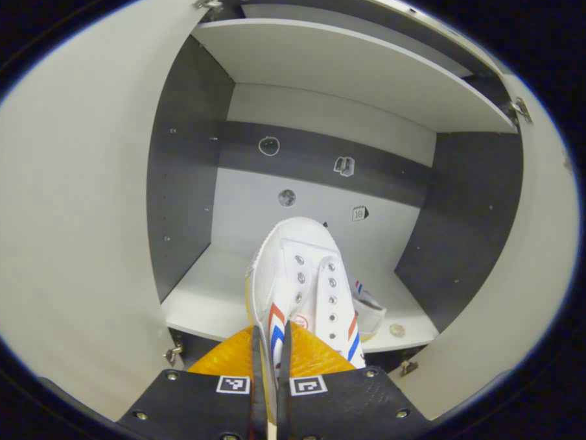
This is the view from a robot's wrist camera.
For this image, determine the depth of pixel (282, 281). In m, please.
about 0.154 m
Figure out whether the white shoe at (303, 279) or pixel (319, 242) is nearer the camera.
the white shoe at (303, 279)
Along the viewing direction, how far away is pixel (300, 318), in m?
about 0.148 m
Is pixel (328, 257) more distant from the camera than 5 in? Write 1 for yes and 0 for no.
1
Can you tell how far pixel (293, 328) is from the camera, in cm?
about 12.7 cm
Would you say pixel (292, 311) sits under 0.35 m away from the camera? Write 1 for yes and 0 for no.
1
